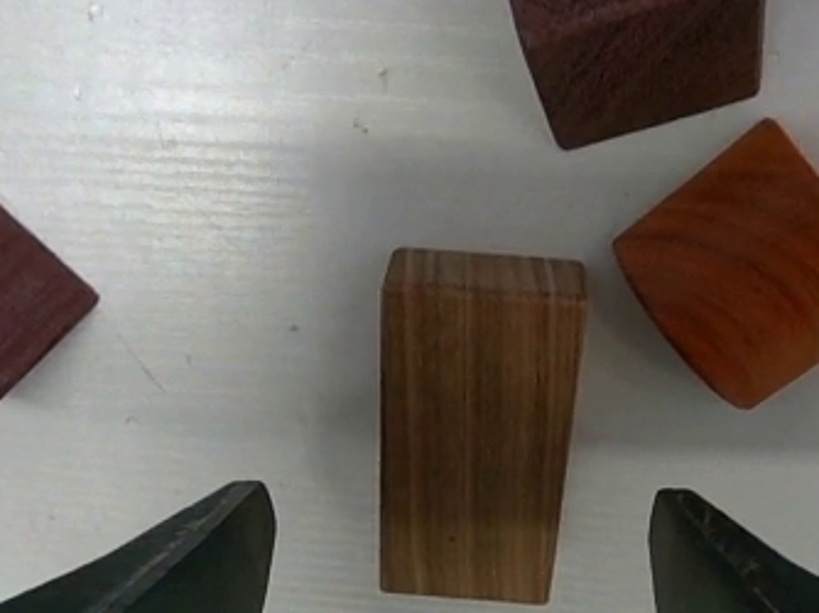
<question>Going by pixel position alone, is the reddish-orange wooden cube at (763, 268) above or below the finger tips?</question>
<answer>above</answer>
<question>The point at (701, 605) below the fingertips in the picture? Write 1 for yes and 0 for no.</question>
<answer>1</answer>
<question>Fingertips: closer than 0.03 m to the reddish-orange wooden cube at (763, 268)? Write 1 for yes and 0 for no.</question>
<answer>0</answer>
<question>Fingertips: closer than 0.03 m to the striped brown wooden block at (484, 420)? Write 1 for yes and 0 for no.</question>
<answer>1</answer>
